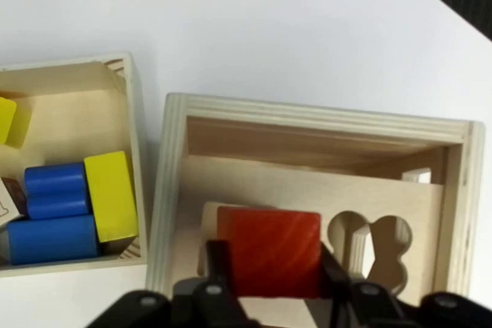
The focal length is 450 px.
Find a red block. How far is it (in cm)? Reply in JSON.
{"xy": [276, 241], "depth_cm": 15.0}
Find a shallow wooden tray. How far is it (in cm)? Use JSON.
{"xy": [31, 68], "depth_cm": 27.8}
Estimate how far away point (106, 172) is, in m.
0.305
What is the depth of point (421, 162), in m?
0.225
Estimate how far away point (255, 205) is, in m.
0.210
